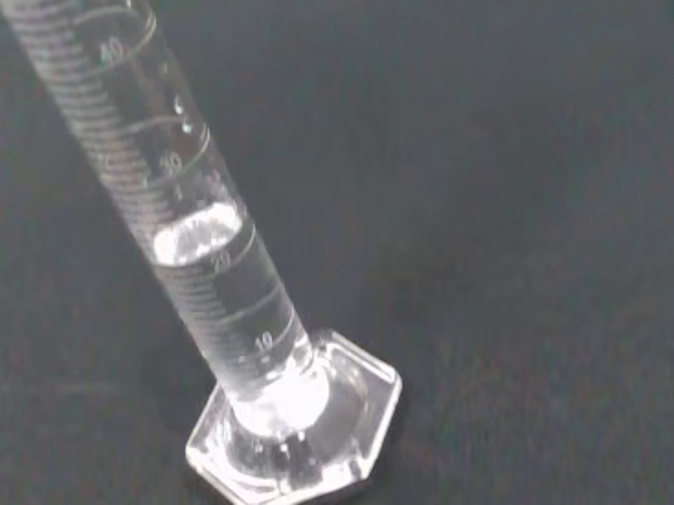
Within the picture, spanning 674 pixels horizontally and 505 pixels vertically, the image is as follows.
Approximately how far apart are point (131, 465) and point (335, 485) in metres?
0.07

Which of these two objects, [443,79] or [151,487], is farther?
[443,79]

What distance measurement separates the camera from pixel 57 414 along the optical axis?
1.144ft

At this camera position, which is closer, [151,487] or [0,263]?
[151,487]

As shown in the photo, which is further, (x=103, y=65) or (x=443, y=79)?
(x=443, y=79)

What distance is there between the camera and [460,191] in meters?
0.37

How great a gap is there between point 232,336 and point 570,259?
11.0 centimetres

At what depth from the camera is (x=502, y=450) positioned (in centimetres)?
28.7

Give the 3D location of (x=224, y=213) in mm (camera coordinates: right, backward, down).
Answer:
(-26, -265, -9)

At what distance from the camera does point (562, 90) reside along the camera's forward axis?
1.287 ft

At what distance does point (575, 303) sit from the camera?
12.48 inches

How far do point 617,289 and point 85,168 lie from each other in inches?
8.75

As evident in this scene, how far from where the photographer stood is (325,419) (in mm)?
302

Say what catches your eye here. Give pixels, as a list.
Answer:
- clear glass graduated cylinder (171, 221)

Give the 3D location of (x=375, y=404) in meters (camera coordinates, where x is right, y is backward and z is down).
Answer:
(0.010, -0.306, 0.042)

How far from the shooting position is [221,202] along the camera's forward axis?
26.5 centimetres

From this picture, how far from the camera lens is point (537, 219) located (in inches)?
13.71

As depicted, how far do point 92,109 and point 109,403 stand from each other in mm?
132
